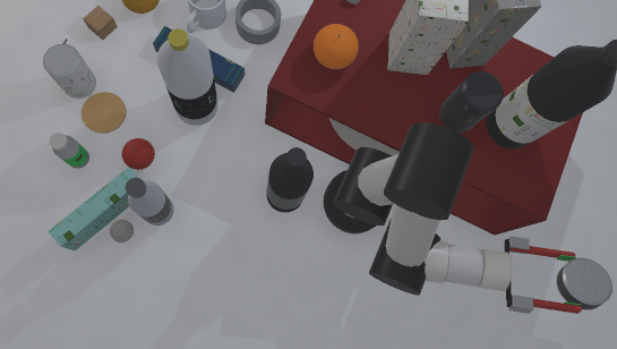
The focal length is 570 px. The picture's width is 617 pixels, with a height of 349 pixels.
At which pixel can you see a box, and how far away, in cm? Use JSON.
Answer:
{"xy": [495, 14], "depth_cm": 81.6}

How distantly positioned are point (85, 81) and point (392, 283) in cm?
69.7

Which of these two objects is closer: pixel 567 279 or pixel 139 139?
pixel 567 279

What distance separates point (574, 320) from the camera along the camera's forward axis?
3.772 feet

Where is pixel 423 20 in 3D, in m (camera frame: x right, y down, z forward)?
(0.169, -0.225, 0.816)

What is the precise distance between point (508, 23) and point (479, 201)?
0.433m

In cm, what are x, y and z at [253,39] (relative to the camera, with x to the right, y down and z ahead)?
(-11.8, -28.8, 119.0)

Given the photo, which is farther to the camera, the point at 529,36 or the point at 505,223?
the point at 529,36

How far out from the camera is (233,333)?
1081 mm

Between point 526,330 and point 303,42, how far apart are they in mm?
715

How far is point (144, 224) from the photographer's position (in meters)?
1.108

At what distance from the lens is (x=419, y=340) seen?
111.1 cm

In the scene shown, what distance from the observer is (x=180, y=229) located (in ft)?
3.652

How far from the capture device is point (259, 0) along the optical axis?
1.198 m

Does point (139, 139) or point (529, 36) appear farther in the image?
point (529, 36)

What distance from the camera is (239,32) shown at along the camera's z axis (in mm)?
1201

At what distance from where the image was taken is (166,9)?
1211mm

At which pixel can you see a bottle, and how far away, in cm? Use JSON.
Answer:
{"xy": [556, 93], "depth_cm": 77.3}

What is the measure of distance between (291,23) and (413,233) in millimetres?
590
